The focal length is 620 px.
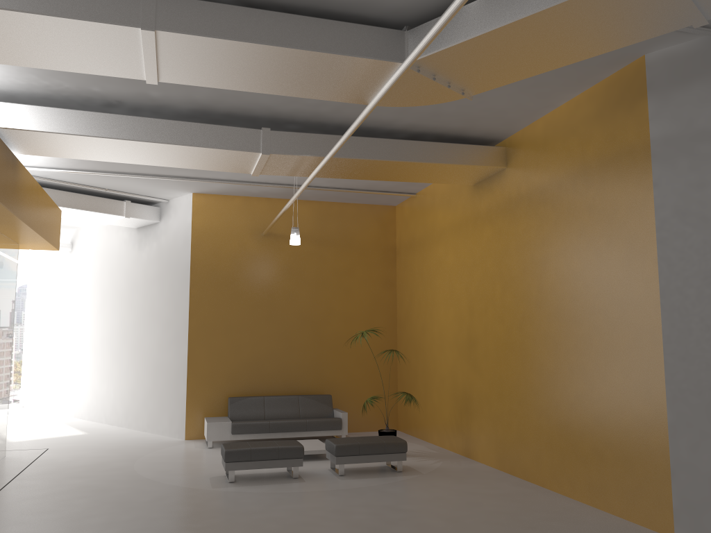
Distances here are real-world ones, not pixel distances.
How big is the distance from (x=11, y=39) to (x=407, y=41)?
10.5ft

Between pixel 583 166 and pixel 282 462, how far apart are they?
5077 millimetres

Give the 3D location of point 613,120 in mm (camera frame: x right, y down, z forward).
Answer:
(2673, -1515, 6381)

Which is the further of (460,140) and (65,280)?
(65,280)

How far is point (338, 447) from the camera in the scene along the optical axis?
8003 mm

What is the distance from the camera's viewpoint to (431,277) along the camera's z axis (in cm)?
1077

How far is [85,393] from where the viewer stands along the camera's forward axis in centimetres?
1394

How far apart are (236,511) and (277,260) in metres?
6.05

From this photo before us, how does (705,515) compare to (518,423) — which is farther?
(518,423)

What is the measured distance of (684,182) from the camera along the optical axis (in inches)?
222

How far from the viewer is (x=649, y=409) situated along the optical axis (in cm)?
577

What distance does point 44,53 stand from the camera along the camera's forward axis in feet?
16.7

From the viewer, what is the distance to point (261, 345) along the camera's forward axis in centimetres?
1153

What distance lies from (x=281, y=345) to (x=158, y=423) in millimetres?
2749

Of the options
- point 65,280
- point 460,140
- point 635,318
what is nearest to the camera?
point 635,318

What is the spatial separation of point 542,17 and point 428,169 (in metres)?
3.93

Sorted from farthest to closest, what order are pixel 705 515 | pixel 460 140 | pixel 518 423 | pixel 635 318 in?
pixel 460 140, pixel 518 423, pixel 635 318, pixel 705 515

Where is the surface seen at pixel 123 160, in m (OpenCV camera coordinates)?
(-2.96, -1.35, 7.84)

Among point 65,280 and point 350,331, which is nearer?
point 350,331

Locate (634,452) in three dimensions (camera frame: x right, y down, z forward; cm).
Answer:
(269, 179, 594)

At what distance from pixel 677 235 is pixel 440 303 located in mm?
5051

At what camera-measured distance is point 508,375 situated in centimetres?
820

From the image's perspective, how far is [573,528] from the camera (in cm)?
575
